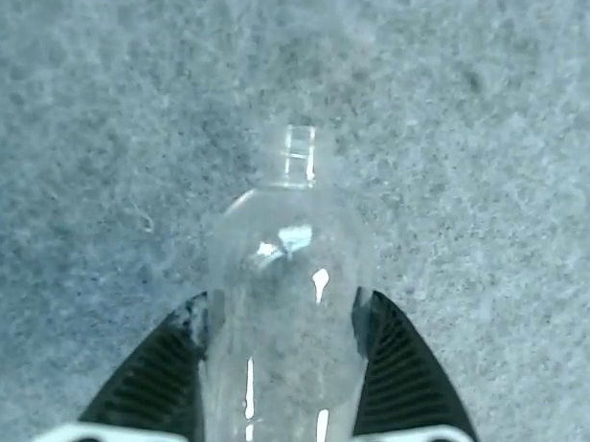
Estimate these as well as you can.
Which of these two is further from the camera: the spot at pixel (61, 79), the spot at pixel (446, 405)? The spot at pixel (61, 79)
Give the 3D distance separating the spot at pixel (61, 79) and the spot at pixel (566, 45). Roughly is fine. 17 cm
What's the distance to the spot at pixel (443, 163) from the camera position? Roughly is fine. 15 cm
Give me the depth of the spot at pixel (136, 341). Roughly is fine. 14 cm
